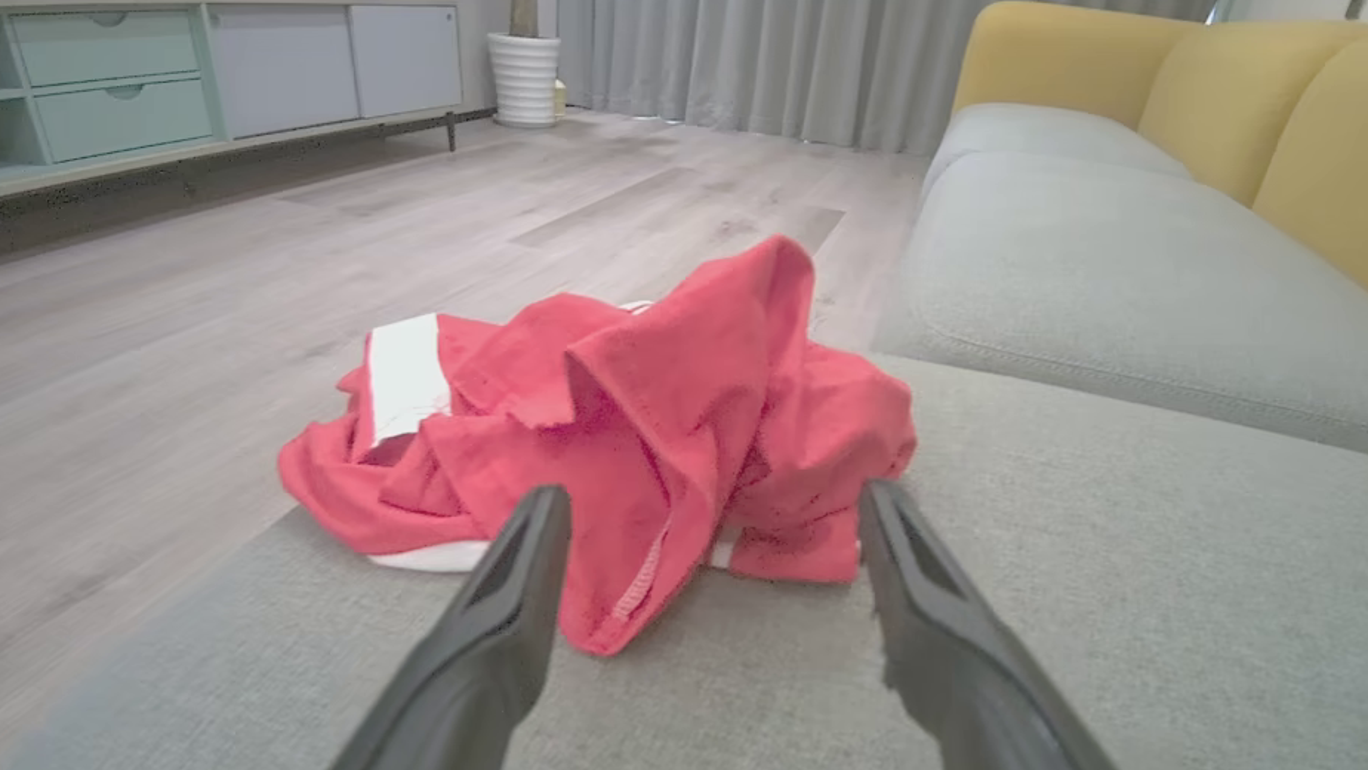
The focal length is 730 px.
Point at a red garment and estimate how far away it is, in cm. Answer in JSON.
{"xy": [705, 422], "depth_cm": 23.3}
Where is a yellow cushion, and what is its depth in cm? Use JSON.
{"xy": [1238, 71], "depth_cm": 158.9}
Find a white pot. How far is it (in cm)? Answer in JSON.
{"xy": [521, 52], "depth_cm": 308.2}
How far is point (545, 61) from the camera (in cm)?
313.3
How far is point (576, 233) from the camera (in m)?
1.936
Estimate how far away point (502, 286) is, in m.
1.548
